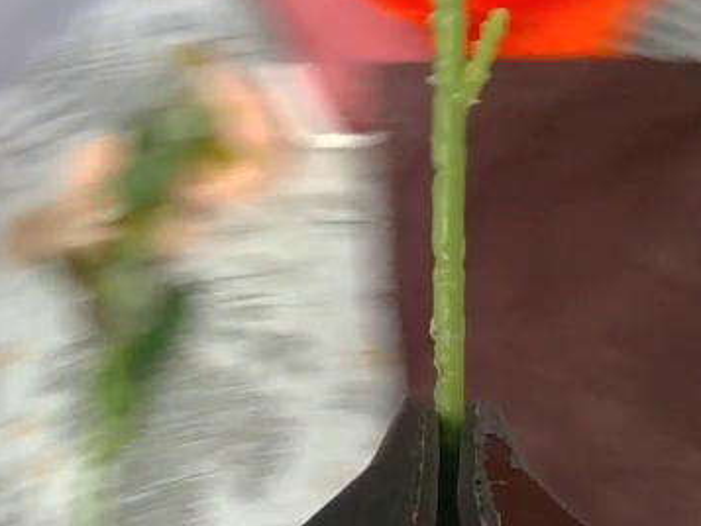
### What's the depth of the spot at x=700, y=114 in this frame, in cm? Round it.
Approx. 39 cm.

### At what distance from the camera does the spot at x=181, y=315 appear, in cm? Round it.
Approx. 48 cm.

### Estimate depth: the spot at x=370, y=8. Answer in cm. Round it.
Approx. 43 cm.

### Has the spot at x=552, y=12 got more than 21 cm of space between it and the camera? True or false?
True.

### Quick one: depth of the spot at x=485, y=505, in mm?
Approx. 92 mm.

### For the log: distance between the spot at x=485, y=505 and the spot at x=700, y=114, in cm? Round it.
Approx. 35 cm.

